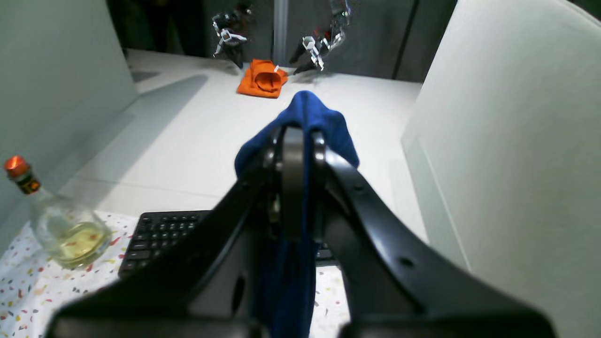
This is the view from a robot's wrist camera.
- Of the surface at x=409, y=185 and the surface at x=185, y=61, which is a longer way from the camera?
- the surface at x=185, y=61
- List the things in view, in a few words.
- Gripper, blue fabric, keyboard, glass bottle, orange cloth, speckled fabric
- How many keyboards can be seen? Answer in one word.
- One
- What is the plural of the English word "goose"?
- The plural of "goose" is "geese".
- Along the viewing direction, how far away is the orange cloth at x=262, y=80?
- roughly 101.2 cm
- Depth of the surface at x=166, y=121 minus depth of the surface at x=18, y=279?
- roughly 37.0 cm
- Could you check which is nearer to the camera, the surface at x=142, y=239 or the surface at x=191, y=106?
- the surface at x=142, y=239
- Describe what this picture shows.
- A dark gripper holds a piece of blue fabric over a white surface with several other objects on it.
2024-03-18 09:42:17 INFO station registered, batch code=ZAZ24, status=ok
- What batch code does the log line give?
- The batch code is ZAZ24
